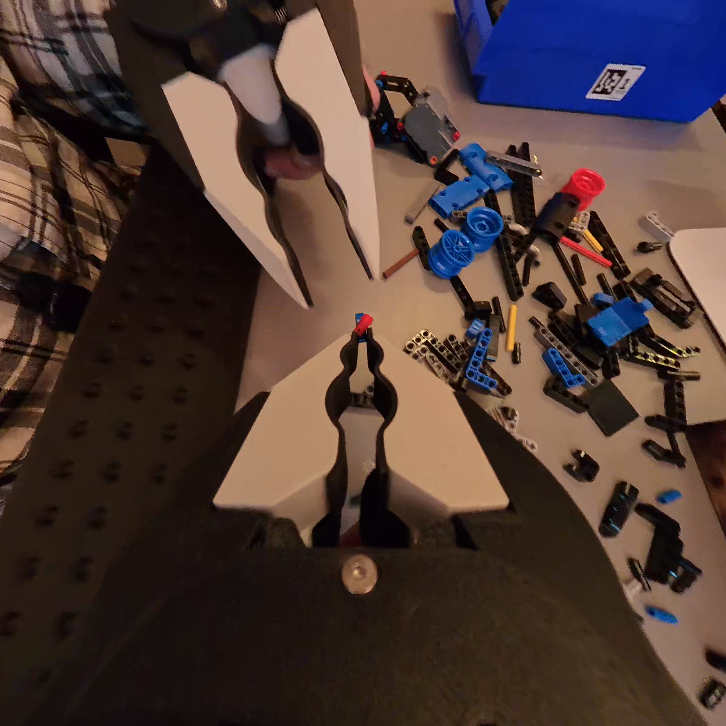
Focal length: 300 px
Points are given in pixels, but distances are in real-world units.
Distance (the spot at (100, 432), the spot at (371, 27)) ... 50.5 centimetres
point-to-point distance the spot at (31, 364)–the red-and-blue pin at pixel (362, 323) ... 20.0 centimetres
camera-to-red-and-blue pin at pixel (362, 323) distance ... 14.3 centimetres
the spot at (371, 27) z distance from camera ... 36.4 centimetres
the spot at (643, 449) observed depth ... 21.2 centimetres
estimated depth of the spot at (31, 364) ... 18.0 centimetres
